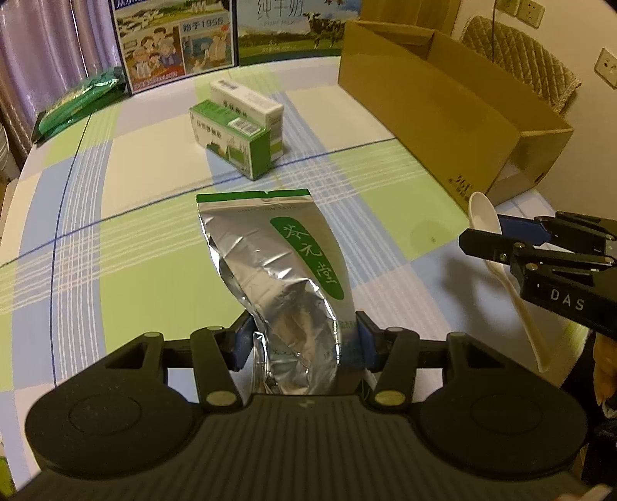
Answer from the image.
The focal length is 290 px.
Question: Please work out how wide the foil pouch seen at (282, 262) is. (Unit: inches)
Answer: approx. 2.2in

